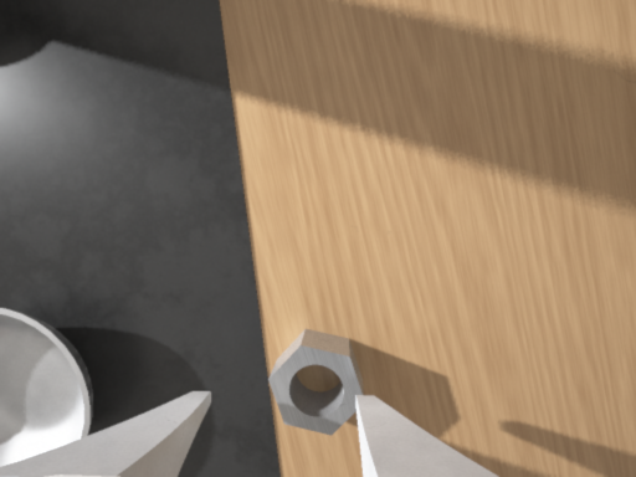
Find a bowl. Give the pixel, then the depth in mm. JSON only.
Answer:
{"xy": [40, 389], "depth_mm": 178}

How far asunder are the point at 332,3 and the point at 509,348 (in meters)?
0.182

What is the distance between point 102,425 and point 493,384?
0.678ft

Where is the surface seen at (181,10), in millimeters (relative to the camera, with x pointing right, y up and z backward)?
(-64, 107, -157)

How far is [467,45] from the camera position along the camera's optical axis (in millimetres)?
149

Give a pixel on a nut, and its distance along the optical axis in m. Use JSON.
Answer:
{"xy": [307, 400], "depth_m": 0.161}

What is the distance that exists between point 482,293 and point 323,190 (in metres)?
0.091

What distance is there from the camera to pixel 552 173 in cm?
15.2

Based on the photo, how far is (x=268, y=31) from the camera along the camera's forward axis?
15.5cm

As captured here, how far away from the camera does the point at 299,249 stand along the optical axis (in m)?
0.164

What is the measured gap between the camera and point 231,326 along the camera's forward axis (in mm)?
170

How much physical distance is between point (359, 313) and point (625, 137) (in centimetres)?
14.3

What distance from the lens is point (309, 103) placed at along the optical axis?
157 mm

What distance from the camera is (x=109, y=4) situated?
15.9 cm

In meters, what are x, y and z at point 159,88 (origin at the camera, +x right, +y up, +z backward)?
(-0.076, 0.072, -0.161)

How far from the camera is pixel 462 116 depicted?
153 millimetres
